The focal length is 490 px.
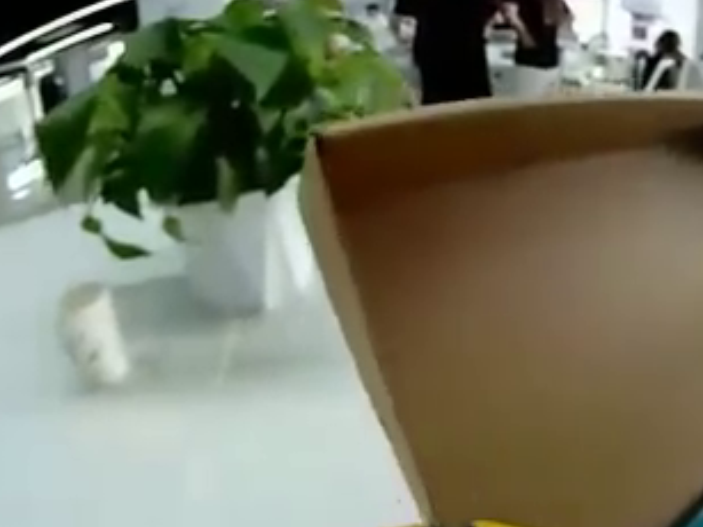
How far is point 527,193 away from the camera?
17.6cm

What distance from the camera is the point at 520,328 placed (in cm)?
15.5

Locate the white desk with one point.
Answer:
(49,500)

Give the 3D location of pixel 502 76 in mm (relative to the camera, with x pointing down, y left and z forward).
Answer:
(-1187, -888, 2772)

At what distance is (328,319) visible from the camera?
45.6cm

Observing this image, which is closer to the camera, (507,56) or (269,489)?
(269,489)

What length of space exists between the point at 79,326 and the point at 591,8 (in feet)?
15.497

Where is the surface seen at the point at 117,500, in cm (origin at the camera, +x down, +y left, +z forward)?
(16.1, 17.9, 29.3)

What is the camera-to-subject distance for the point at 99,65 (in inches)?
198.29

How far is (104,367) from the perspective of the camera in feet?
1.307

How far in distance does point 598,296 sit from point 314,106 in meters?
0.321

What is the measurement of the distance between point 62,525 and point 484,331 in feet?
1.094

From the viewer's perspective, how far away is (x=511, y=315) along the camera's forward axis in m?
0.156

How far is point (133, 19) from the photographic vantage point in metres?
4.878

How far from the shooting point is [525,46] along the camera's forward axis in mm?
2576

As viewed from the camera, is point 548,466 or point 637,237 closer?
point 548,466

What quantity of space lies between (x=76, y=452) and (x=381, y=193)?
35.1 centimetres

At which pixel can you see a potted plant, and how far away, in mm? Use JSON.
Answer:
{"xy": [218, 111], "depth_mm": 355}

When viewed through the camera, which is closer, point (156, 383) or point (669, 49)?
point (156, 383)
